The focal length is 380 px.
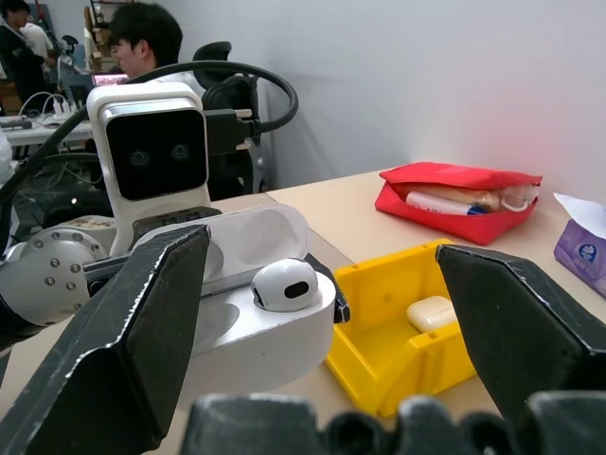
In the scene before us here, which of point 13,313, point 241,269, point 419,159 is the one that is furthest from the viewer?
point 419,159

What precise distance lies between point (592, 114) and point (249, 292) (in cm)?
67.2

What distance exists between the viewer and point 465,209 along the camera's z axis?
1.838 feet

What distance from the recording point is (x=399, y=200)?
25.00 inches

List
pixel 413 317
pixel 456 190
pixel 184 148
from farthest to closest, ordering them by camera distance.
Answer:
pixel 456 190, pixel 413 317, pixel 184 148

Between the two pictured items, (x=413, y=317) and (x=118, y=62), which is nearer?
(x=413, y=317)

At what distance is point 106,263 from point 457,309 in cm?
12.1

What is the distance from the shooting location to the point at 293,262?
115mm

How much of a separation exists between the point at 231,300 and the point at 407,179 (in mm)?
557

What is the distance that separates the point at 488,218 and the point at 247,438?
1.866 feet

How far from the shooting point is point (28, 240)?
22.2cm

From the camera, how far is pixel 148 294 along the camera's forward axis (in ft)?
0.205

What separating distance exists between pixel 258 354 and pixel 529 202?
0.591 metres

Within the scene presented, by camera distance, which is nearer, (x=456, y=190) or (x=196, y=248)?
(x=196, y=248)

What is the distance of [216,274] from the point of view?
0.439ft

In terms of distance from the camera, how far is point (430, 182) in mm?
603

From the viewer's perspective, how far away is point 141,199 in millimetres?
164

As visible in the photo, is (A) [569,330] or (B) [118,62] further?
(B) [118,62]

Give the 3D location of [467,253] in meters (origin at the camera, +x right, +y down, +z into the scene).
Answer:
(0.039, 0.006, 0.087)

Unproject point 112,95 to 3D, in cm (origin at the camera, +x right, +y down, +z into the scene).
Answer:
(-7.6, -5.3, 14.9)

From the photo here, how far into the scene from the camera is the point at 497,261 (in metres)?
0.076

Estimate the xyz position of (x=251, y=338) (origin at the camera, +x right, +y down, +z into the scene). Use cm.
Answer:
(-1.4, 3.1, 10.3)

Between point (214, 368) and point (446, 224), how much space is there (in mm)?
529
